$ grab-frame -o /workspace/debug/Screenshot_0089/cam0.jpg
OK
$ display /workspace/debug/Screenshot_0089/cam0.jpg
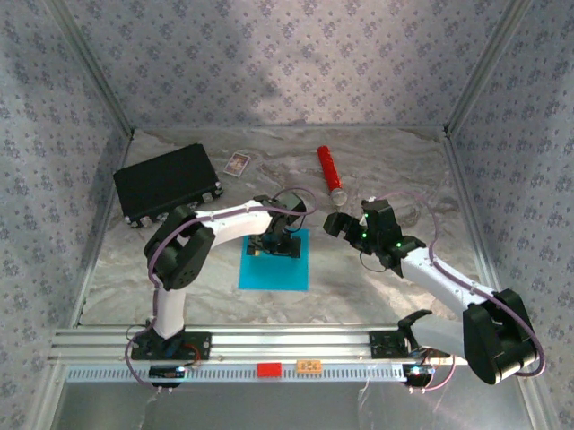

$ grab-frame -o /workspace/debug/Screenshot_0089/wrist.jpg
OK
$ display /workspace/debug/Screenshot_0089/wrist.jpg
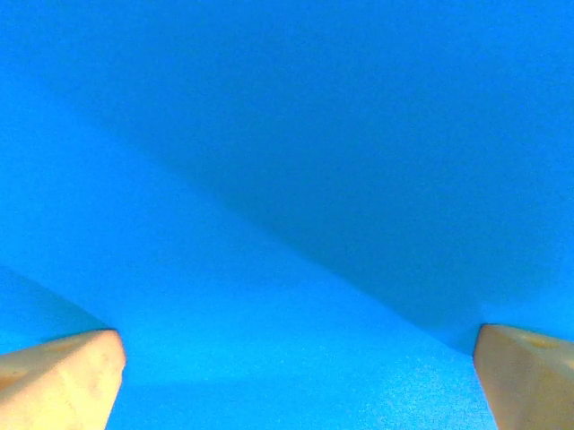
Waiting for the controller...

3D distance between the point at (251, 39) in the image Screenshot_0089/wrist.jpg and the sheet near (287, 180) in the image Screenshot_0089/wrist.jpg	2.7 cm
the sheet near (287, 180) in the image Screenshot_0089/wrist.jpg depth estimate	7.4 cm
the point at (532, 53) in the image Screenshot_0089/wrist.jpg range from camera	6.3 cm
